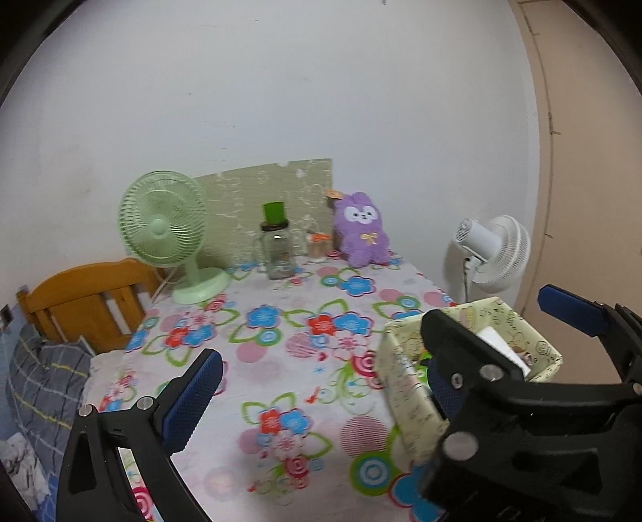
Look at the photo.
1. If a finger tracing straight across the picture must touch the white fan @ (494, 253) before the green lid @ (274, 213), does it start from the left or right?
Right.
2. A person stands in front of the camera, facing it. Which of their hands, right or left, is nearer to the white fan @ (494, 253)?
Left.
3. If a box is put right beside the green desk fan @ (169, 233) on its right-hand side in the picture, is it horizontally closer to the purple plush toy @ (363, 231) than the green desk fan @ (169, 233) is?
Yes.
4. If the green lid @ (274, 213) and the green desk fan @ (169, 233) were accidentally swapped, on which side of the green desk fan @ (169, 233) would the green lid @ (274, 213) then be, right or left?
Left.
